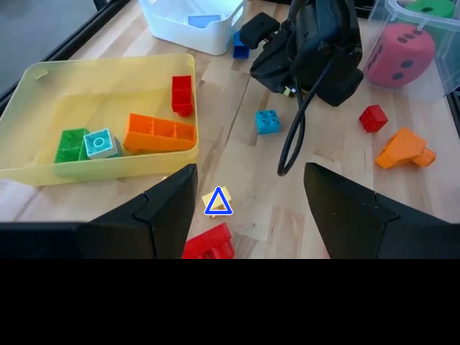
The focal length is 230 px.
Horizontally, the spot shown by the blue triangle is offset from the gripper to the left.
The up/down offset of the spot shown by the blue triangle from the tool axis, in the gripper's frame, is 5in down.
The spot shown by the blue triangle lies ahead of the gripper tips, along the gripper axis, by 6in.
